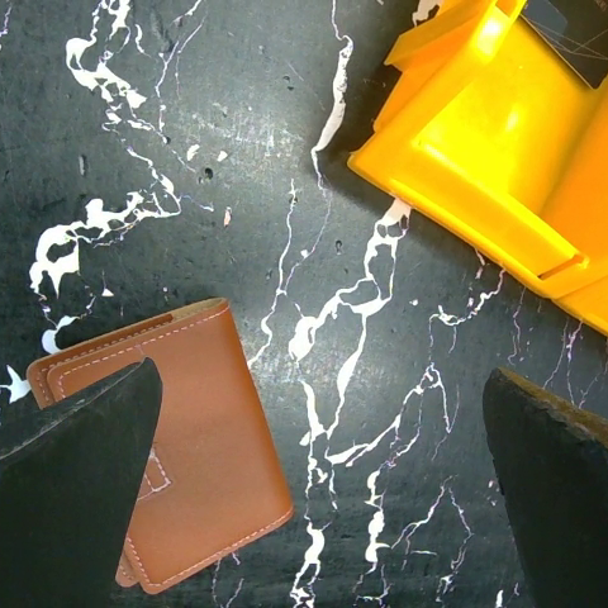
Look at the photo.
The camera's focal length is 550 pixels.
(1) Compute the lateral displacement of the card holder seen at (204, 431) from the center of the fingertips.
Solution: 4.6 centimeters to the left.
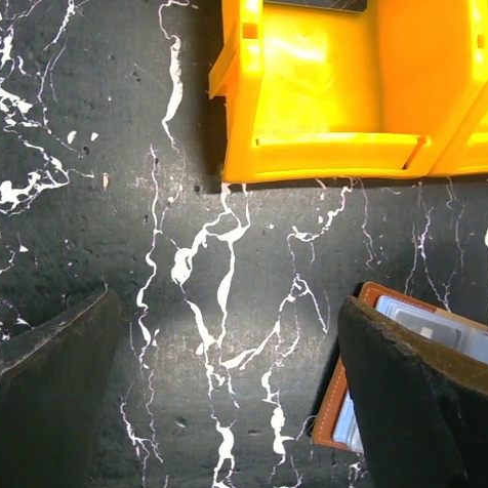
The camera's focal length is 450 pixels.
(2) Compute the lateral displacement of the orange tray seen at (338, 154) from the center of the fingertips.
Solution: 5.8 centimeters to the right.
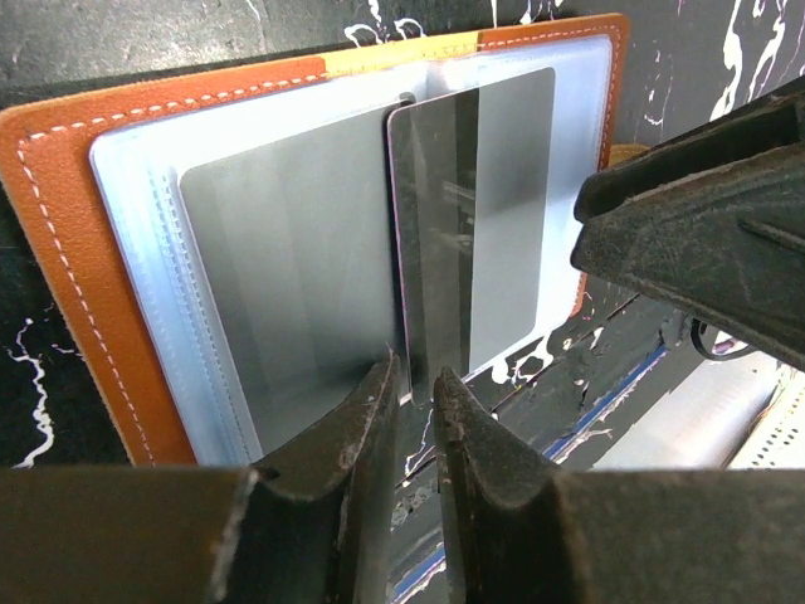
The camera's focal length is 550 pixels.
(3) Compute the lateral displacement of the grey card seen at (502, 214) from the center of the fingertips.
Solution: 2.5 centimeters to the right.
